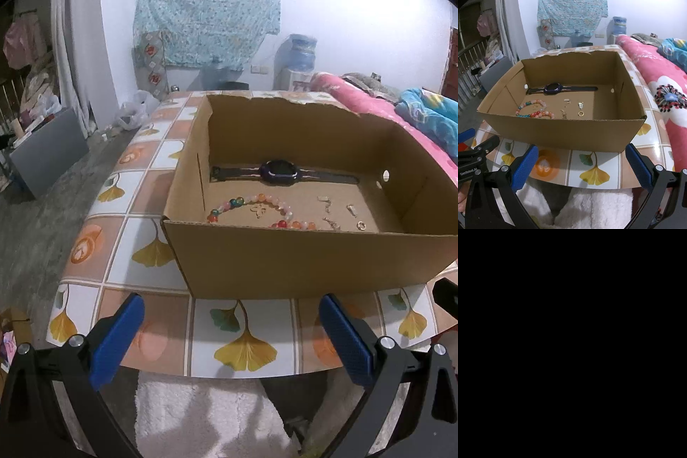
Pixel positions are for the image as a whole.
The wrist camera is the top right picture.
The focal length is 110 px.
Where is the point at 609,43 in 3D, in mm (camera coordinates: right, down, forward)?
(688, -1398, 1687)

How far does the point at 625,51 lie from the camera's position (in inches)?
19.25

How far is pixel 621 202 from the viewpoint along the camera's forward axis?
4.28 inches

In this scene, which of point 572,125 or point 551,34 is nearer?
point 572,125

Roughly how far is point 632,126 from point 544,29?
2187mm

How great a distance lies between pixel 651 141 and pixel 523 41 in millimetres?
2003

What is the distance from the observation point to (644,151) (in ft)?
0.440

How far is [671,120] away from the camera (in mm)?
165

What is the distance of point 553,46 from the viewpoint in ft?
5.933

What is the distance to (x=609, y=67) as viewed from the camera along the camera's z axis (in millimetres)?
247

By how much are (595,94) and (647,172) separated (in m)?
0.229

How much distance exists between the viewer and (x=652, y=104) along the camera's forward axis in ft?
0.619

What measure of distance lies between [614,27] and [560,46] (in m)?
1.112

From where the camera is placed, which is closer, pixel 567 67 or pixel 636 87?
pixel 636 87

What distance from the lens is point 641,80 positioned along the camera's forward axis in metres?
0.245

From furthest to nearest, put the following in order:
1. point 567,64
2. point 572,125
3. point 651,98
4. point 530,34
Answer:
point 530,34 → point 567,64 → point 651,98 → point 572,125

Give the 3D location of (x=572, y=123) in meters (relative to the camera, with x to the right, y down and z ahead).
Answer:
(-0.001, 0.009, 0.106)

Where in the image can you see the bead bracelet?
(534,111)
